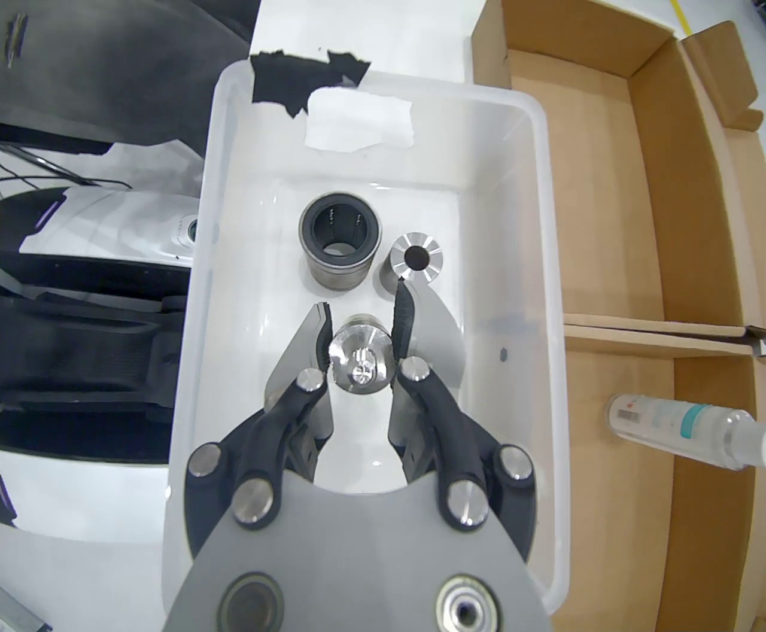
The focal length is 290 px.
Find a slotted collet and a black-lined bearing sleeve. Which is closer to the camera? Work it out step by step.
Slotted collet: at (414, 257), depth ≈ 20.6 cm
Black-lined bearing sleeve: at (337, 239), depth ≈ 23.4 cm
Depths: 20.6 < 23.4
Closer to the camera: slotted collet
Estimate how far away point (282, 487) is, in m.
0.06
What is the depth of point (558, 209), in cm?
27.5
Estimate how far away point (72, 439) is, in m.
0.42
